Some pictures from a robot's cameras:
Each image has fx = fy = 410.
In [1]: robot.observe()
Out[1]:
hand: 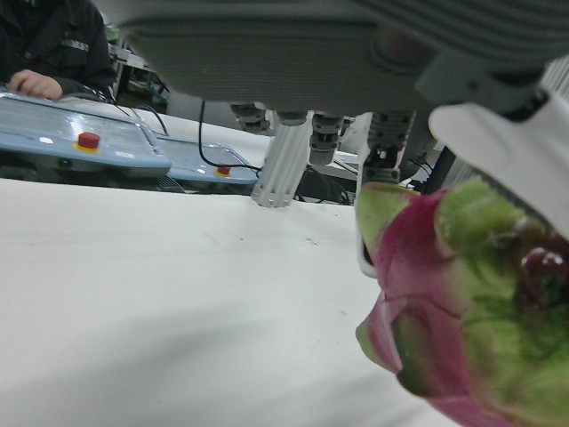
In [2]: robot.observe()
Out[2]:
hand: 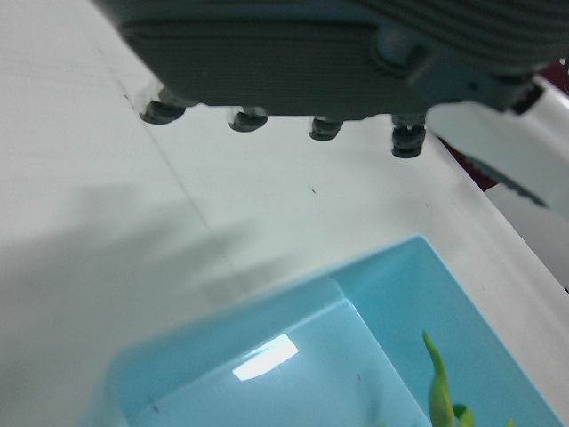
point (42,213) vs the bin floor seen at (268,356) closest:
point (42,213)
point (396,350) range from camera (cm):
40.0
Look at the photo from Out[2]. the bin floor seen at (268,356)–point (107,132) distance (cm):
23.2
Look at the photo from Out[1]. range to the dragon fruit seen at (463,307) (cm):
12.6
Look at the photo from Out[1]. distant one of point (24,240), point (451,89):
point (24,240)
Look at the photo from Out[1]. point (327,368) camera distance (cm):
38.1
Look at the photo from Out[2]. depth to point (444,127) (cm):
11.7
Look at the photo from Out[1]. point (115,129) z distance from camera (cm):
68.4
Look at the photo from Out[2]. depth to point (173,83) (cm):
10.8
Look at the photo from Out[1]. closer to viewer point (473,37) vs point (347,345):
point (473,37)
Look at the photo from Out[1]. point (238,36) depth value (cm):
8.5
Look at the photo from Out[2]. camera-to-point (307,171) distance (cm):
55.6
